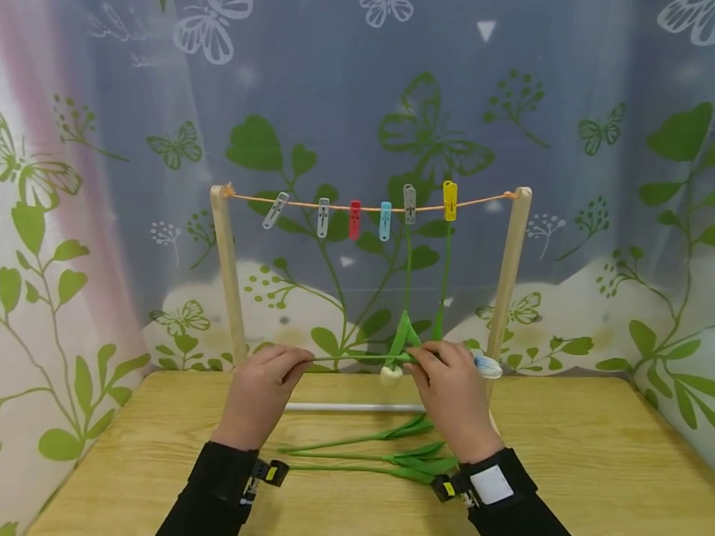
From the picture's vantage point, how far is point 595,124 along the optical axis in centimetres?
50.9

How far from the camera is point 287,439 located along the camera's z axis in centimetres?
63.4

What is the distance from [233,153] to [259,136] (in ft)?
0.163

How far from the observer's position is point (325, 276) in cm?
64.8

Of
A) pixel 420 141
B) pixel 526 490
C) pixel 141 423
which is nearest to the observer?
pixel 526 490

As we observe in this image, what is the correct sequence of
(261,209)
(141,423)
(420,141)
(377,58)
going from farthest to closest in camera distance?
(141,423) > (261,209) > (420,141) > (377,58)

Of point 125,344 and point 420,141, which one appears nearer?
point 420,141

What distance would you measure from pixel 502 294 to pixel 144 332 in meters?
0.665

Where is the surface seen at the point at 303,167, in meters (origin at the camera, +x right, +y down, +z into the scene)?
(-0.079, -0.164, 0.551)

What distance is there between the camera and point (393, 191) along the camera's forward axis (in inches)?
21.89

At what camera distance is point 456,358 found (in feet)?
1.570

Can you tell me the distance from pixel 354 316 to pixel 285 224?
0.230 meters

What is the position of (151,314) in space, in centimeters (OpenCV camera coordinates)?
(-39.2, 9.9, 71.5)

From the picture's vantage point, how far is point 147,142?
556mm

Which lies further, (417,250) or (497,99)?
(417,250)

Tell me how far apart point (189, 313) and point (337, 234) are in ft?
1.085

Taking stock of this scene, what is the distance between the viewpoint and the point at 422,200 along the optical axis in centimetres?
56.7

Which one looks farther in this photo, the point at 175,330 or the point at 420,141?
the point at 175,330

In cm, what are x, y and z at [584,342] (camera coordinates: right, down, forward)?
(43.3, 15.9, 71.6)

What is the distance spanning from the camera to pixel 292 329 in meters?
0.733

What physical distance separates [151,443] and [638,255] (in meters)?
0.886

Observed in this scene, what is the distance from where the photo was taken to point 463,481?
0.428 metres

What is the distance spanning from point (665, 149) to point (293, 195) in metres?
0.529
